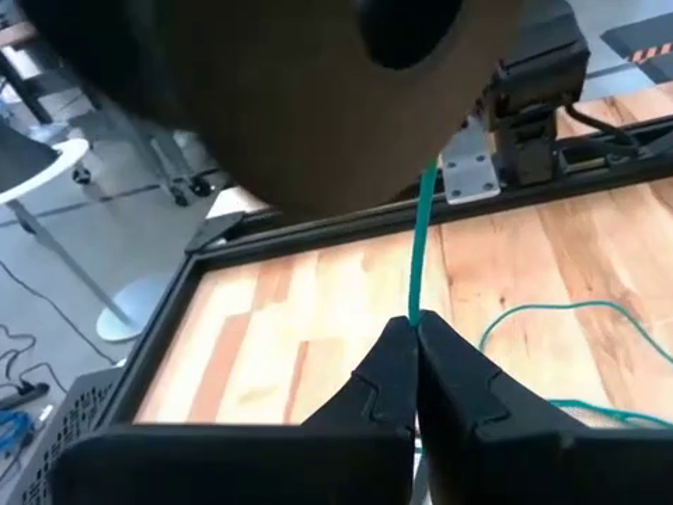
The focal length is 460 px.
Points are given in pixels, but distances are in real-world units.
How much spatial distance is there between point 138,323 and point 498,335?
1.735m

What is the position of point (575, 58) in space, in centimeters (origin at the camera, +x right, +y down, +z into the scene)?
(18.1, -14.8, 32.9)

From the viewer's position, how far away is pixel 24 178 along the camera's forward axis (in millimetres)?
1448

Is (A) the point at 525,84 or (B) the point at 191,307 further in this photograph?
(B) the point at 191,307

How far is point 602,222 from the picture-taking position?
0.370 m

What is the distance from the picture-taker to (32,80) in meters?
2.966

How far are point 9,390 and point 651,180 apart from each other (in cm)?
212.5

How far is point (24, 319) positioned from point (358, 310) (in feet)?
7.488

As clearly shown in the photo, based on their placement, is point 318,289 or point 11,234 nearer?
point 318,289

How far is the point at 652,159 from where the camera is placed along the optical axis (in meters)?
0.374

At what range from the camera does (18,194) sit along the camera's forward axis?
141.3 cm

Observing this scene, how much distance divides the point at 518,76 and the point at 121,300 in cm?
195.0

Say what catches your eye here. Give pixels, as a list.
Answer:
- teal wire [414,300]

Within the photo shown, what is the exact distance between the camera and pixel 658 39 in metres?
2.100

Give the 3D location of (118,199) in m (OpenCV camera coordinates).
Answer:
(-1.340, -0.325, 2.923)

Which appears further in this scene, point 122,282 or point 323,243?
point 122,282

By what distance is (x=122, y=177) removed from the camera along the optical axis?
3.207 m

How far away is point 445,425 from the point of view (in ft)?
0.241
